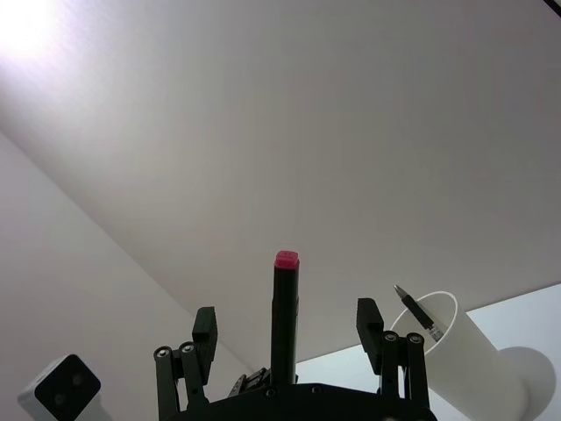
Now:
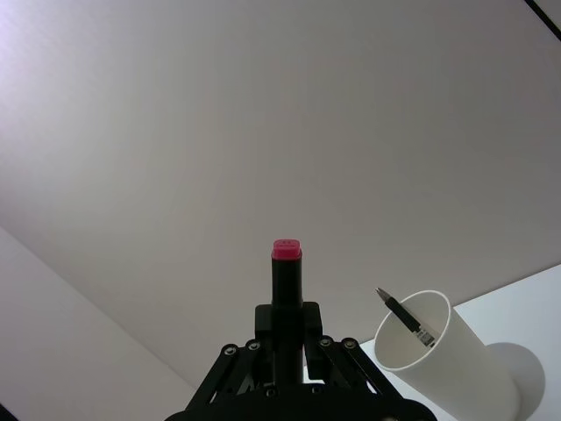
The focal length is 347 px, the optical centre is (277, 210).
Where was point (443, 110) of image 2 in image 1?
[466, 117]
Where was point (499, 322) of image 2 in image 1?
[522, 325]
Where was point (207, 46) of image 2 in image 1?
[244, 59]
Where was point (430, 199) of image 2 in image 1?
[455, 202]
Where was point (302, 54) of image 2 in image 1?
[330, 65]
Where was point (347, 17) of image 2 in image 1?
[370, 30]
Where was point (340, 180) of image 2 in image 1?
[368, 181]
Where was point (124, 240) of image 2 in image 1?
[177, 228]
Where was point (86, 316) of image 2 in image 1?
[146, 292]
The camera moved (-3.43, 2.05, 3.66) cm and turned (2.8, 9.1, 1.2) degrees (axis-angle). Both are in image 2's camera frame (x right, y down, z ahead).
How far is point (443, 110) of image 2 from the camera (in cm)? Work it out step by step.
In image 1: (466, 117)
Lens distortion: small
Without the rotation = (466, 117) rotated by (-2.8, -9.1, -1.2) degrees = (396, 138)
Shift in x = 396 − 443 = -47 px
Pixels from centre = 396 − 277 = 119 px
Depth = (focal length × move right − pixels from centre × move ahead) ÷ shift = (347 × (-3.43) − 119 × 3.66) ÷ (-47) = (-1190.21 − 435.54) ÷ (-47) = -1625.75 ÷ (-47) = 34.6 cm
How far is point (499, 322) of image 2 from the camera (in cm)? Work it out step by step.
In image 1: (522, 325)
Lens distortion: small
Without the rotation = (522, 325) rotated by (-2.8, -9.1, -1.2) degrees = (453, 328)
Shift in x = 453 − 499 = -46 px
Pixels from centre = 453 − 277 = 176 px
Depth = (focal length × move right − pixels from centre × move ahead) ÷ shift = (347 × (-3.43) − 176 × 3.66) ÷ (-46) = (-1190.21 − 644.16) ÷ (-46) = -1834.37 ÷ (-46) = 39.9 cm
